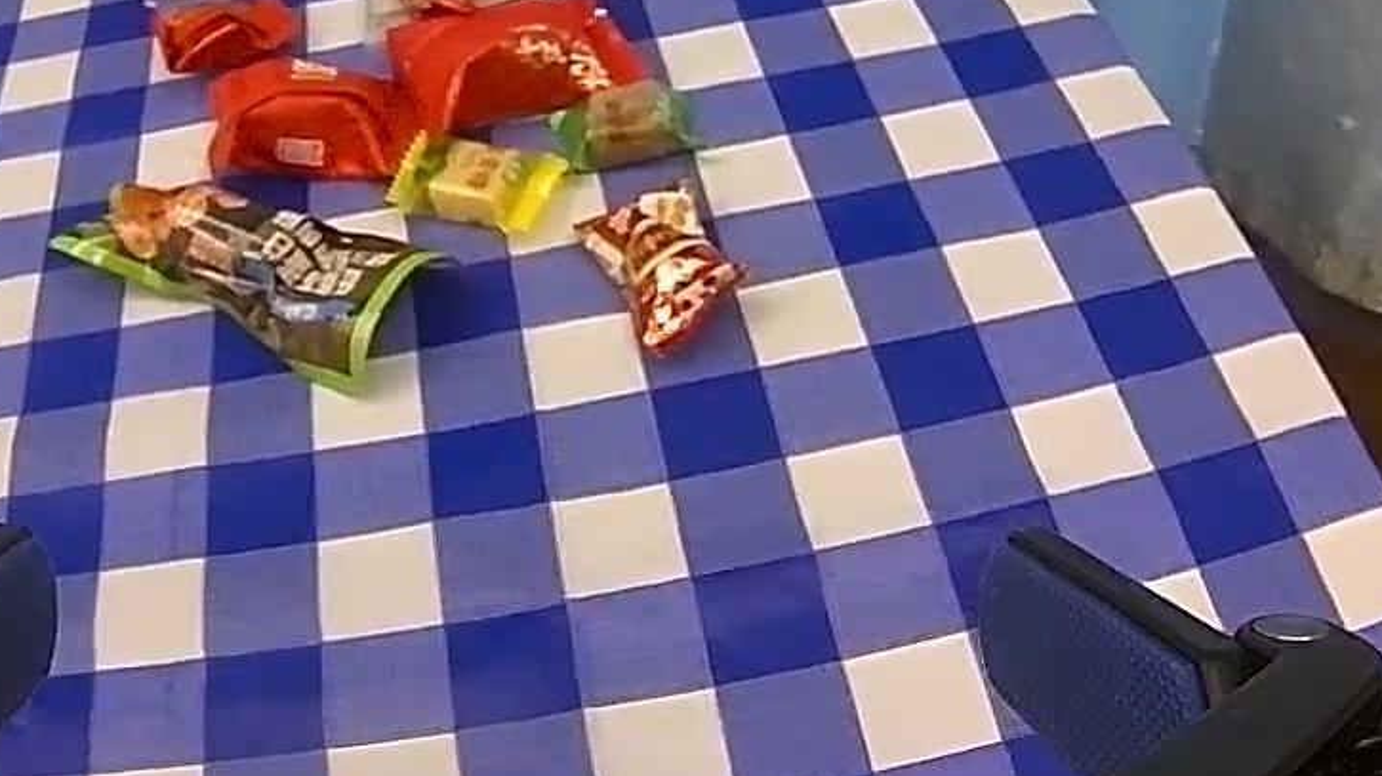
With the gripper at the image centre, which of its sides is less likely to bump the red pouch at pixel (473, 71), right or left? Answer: Right.
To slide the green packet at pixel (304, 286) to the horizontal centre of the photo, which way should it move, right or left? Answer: Right.
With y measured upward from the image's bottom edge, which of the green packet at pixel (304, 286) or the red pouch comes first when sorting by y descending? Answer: The red pouch.
